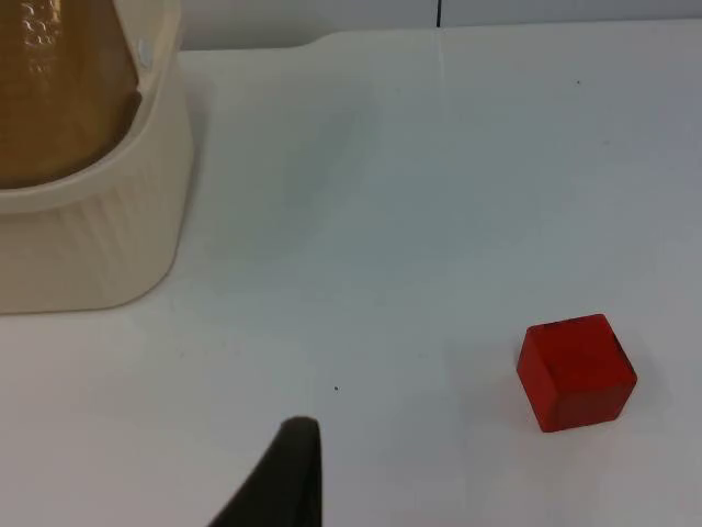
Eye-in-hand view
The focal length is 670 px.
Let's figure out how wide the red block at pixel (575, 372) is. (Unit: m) 0.067 metres
